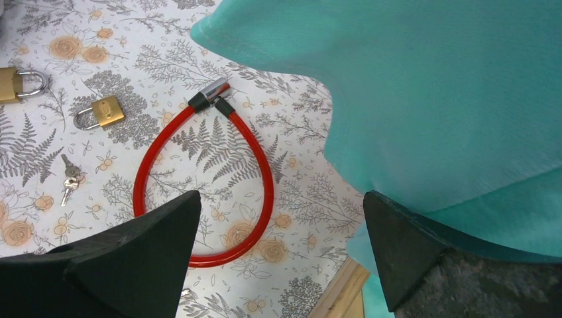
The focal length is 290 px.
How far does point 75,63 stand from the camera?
39.4 cm

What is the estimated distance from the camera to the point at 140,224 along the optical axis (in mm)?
97

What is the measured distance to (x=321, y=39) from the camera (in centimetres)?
11.1

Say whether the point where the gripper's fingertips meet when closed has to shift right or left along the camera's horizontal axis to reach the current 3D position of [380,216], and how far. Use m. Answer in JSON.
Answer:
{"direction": "right", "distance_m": 0.043}

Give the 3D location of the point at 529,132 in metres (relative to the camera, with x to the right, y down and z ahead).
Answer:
(0.069, -0.008, 0.079)

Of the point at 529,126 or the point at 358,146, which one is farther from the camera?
the point at 358,146

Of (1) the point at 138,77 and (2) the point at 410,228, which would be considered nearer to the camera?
(2) the point at 410,228

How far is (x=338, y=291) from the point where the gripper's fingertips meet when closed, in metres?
0.215

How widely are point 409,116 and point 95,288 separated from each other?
0.369 ft

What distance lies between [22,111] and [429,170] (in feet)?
1.542

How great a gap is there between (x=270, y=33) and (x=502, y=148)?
88 millimetres

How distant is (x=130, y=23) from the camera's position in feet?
1.403

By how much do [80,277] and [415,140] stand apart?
0.114 meters

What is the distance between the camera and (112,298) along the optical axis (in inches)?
2.90

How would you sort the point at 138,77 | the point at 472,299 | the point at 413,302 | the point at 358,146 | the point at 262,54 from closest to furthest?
the point at 472,299
the point at 413,302
the point at 262,54
the point at 358,146
the point at 138,77

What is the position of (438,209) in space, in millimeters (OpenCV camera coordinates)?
(63, 19, 116)

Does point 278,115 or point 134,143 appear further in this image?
point 278,115

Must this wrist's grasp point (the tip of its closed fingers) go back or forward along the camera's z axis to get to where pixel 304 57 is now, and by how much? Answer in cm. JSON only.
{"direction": "back", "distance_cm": 2.9}

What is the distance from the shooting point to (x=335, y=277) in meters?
0.357

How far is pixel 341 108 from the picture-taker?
0.144 metres

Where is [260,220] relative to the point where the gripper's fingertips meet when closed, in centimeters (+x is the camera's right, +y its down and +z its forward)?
(-2.8, 5.5, 21.1)

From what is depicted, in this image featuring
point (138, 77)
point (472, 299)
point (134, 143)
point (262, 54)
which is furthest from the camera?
point (138, 77)

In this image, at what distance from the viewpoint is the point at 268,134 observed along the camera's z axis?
0.405 m

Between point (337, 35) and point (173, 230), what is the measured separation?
99 millimetres

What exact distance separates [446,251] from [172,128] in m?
0.363

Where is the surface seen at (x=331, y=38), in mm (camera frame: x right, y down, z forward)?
(18, -48, 110)

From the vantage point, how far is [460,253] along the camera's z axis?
6.9 cm
